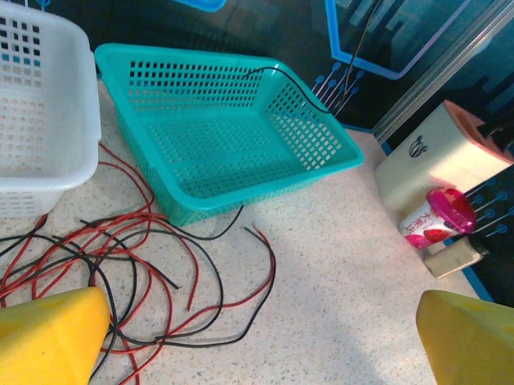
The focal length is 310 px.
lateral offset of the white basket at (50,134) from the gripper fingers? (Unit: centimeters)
26.2 cm to the left
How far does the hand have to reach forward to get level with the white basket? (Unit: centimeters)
30.2 cm
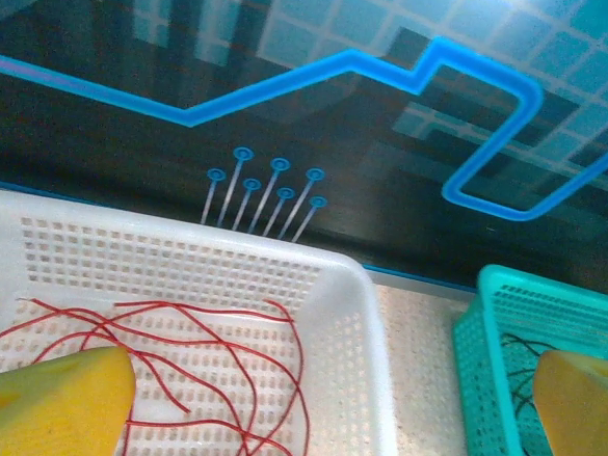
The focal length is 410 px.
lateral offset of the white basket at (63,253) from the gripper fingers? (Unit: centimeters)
22.5 cm to the left
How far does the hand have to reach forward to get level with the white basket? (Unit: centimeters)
21.6 cm
